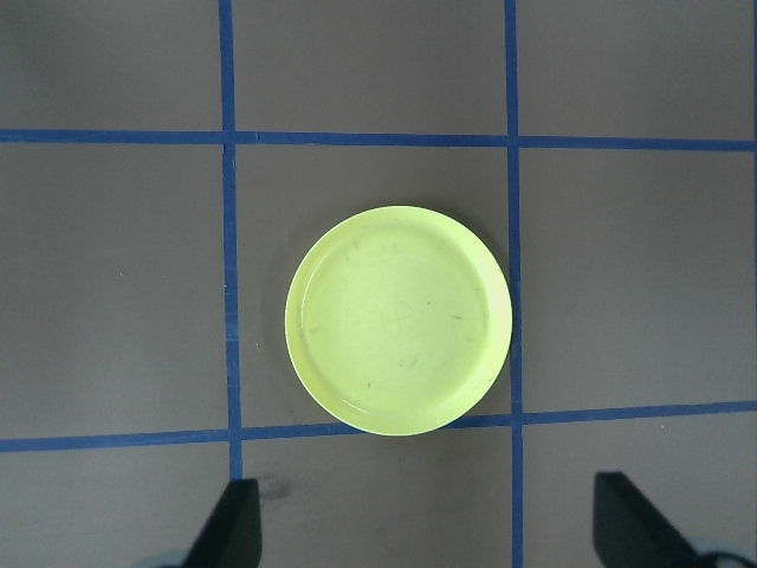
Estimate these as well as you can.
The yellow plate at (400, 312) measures 19 cm across.
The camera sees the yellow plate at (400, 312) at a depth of 45 cm.
